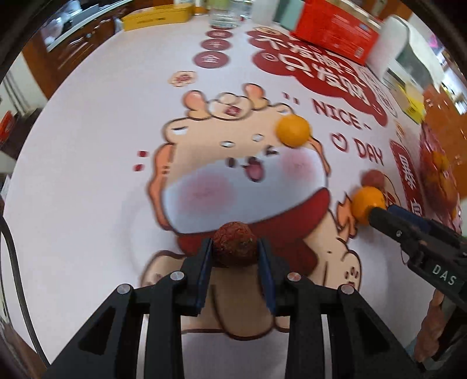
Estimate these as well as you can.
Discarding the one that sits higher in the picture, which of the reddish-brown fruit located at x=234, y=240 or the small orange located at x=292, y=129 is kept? the reddish-brown fruit
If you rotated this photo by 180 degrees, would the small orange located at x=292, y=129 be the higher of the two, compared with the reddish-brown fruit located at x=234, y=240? no
